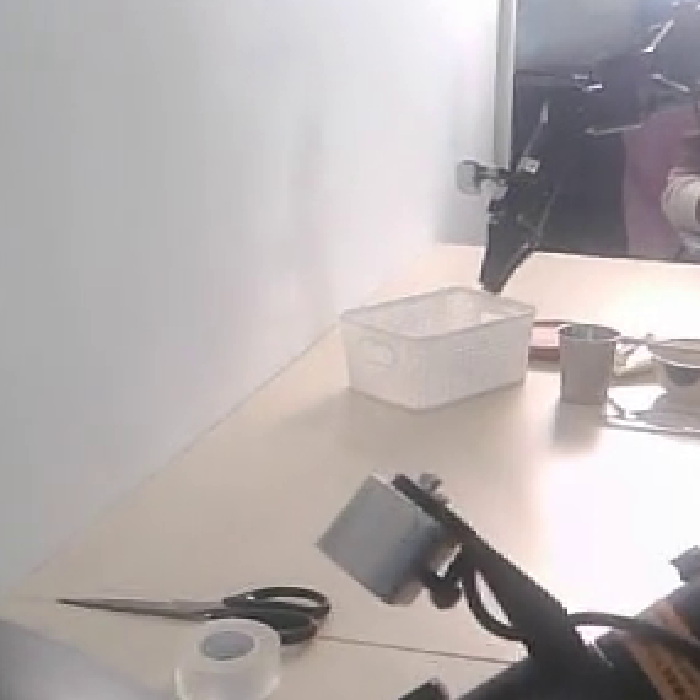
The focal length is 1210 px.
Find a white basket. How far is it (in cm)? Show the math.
Pixel: (431, 350)
Edge pixels: (349, 368), (531, 327)
Size in pixels = sqrt((531 - 349)^2 + (368 - 327)^2) = 187 px
Physical size ≈ 20.3 cm
Depth = focal length * physical size / size in pixels = 1210 * 20.3 / 187 = 131.4 cm
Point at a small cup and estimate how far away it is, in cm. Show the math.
Pixel: (590, 347)
Edge pixels: (589, 325), (589, 404)
Size in pixels = 404 - 325 = 79 px
Physical size ≈ 8.4 cm
Depth = focal length * physical size / size in pixels = 1210 * 8.4 / 79 = 128.7 cm
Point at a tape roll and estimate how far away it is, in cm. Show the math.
Pixel: (229, 666)
Edge pixels: (181, 661), (279, 669)
Size in pixels = sqrt((279 - 181)^2 + (669 - 661)^2) = 98 px
Physical size ≈ 6.1 cm
Depth = focal length * physical size / size in pixels = 1210 * 6.1 / 98 = 75.3 cm
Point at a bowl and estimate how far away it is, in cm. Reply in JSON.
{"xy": [698, 372], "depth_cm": 129.5}
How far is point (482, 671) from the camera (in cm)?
81.8
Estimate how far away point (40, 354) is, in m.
0.866
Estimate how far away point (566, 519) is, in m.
1.037
